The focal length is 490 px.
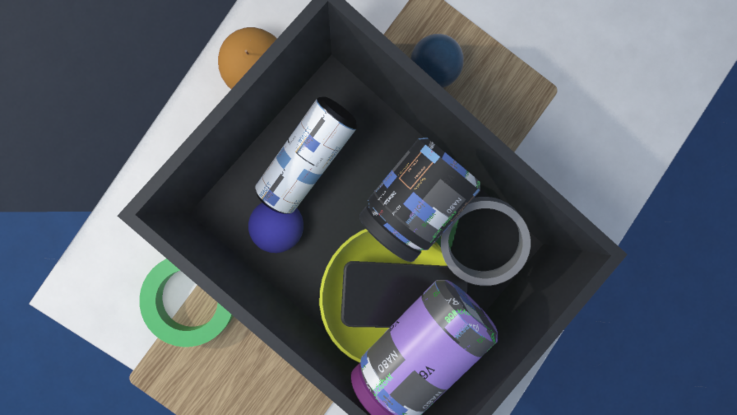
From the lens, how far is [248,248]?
2.097 ft

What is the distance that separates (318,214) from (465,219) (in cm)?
19.3

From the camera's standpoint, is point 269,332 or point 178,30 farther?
point 178,30

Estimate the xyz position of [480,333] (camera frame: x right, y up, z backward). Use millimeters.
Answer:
(100, -113, -441)

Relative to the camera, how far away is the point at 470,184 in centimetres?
45.1

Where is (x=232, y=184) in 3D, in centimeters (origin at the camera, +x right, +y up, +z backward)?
(-17.6, 2.9, -63.8)

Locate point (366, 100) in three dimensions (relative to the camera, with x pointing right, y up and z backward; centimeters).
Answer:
(-0.3, 14.0, -64.8)

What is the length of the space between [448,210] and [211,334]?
34.8cm

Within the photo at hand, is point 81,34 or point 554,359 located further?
point 554,359

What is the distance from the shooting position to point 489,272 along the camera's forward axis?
53.9 centimetres

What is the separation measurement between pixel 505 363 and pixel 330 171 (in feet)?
1.03

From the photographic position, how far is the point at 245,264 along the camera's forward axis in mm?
627

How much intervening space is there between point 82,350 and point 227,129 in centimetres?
105.1

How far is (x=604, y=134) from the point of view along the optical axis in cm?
66.9

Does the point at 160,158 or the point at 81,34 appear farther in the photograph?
the point at 81,34

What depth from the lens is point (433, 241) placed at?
478 mm

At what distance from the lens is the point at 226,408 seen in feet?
2.09

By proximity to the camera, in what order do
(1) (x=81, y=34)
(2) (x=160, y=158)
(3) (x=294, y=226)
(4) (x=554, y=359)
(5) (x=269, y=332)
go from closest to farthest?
(5) (x=269, y=332) → (3) (x=294, y=226) → (2) (x=160, y=158) → (1) (x=81, y=34) → (4) (x=554, y=359)

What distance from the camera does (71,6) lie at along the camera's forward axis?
28.19 inches

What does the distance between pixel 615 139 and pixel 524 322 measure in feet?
0.99

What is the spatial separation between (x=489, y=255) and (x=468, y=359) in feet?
0.75

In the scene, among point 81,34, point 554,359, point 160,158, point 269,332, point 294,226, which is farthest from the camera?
point 554,359

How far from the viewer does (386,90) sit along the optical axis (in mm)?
598
